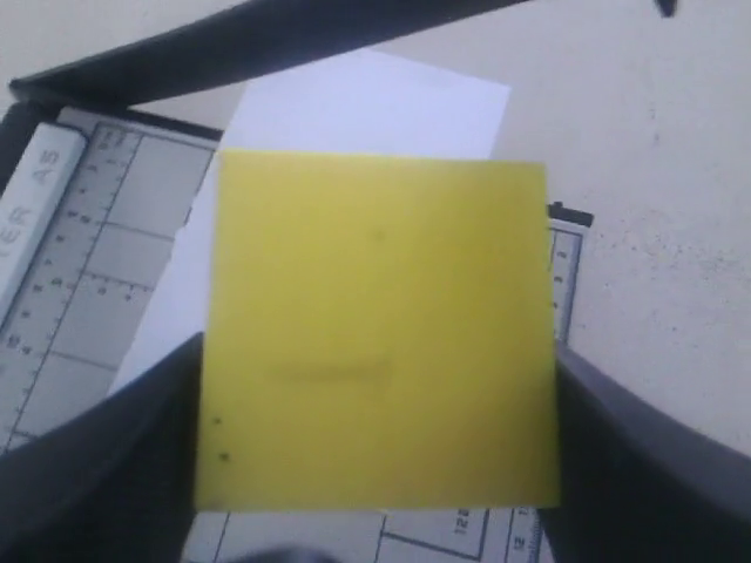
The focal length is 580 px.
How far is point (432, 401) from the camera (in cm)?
8.6
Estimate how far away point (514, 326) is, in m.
0.091
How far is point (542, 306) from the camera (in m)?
0.092
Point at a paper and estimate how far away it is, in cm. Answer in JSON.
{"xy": [379, 348], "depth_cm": 8.7}
